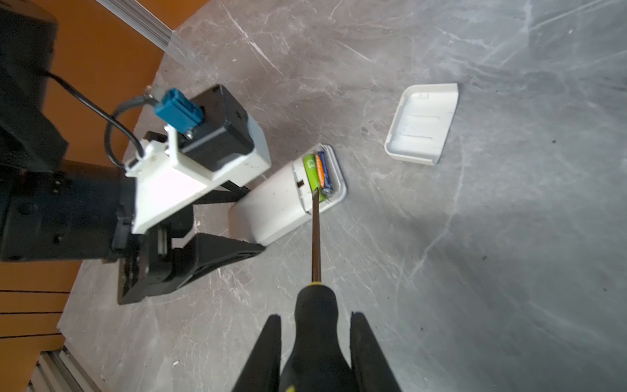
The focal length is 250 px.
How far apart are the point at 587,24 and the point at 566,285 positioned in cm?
14.3

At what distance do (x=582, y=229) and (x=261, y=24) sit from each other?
436 millimetres

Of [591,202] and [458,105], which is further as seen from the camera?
[458,105]

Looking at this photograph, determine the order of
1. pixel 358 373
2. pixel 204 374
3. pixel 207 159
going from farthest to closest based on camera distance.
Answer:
pixel 204 374 > pixel 207 159 > pixel 358 373

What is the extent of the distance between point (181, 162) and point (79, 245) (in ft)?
0.275

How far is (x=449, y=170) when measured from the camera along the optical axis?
167 mm

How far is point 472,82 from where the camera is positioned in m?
0.174

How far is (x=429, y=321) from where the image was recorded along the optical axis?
0.151 m

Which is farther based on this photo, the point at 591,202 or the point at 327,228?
the point at 327,228

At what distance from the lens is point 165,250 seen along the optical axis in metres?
0.161

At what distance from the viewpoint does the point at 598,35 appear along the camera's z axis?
0.458ft

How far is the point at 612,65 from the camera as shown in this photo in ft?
0.436

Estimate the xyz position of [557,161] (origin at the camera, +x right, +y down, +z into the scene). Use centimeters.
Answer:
(13.3, -1.8, 13.6)

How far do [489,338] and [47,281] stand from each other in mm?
732

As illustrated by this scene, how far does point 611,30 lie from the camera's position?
0.449 ft

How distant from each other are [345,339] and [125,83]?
2.438 feet

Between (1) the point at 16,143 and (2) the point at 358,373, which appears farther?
(1) the point at 16,143

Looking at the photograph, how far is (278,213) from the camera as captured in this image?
8.88 inches

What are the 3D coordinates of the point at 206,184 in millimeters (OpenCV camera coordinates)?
(-61, -7, 145)

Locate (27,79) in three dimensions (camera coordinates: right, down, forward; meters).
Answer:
(-0.129, -0.049, 0.112)

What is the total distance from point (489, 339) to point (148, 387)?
0.333 meters

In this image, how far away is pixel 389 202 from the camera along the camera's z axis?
0.607 feet

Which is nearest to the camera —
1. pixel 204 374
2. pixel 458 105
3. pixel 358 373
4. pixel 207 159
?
pixel 358 373
